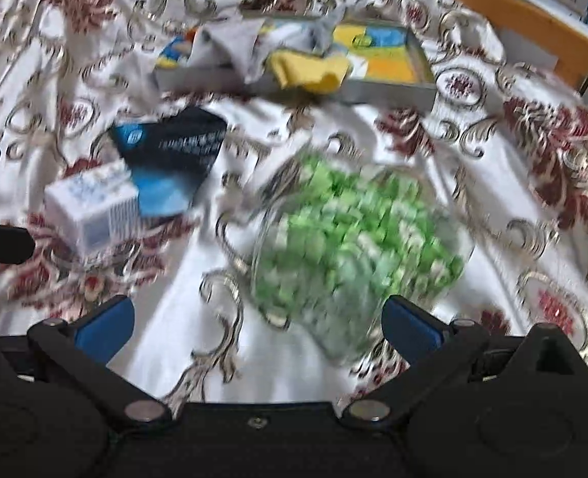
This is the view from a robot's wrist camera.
* **camera range to the point at (540, 388):** 0.06 m
* **range to the point at (141, 432):** 0.05 m
* **estimated depth of the point at (213, 408):** 0.06 m
* **closer to viewer the point at (509, 350) vs the point at (136, 43):** the point at (509, 350)
* **depth of the point at (562, 366):** 0.07 m
* **the point at (48, 299) camera range:** 0.26 m
